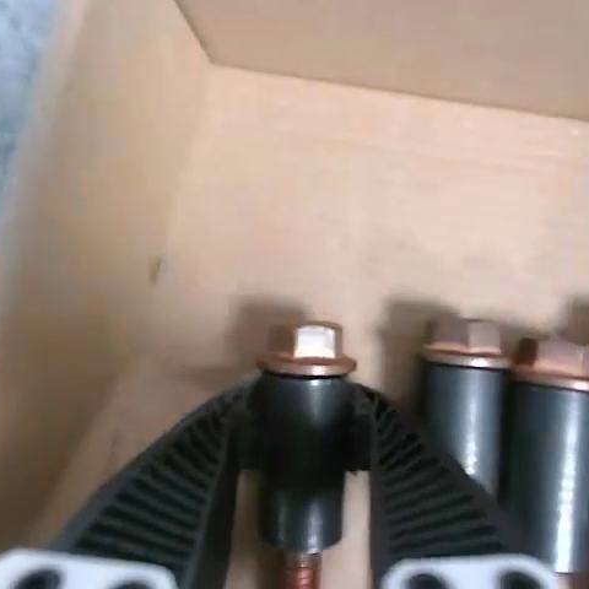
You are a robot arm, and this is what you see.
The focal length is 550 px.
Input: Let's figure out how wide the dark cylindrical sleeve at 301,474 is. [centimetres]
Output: The physical width of the dark cylindrical sleeve at 301,474 comes out to 1.7 centimetres.
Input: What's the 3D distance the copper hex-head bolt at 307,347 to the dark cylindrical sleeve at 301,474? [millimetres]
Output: The real-world distance between the copper hex-head bolt at 307,347 and the dark cylindrical sleeve at 301,474 is approximately 23 millimetres.
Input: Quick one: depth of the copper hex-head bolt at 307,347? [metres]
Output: The distance from the camera to the copper hex-head bolt at 307,347 is 0.104 metres.
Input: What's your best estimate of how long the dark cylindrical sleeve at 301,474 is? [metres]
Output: In real life, the dark cylindrical sleeve at 301,474 is about 0.032 metres long.
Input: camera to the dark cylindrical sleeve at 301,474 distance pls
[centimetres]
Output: The dark cylindrical sleeve at 301,474 sits 10.3 centimetres from the camera.
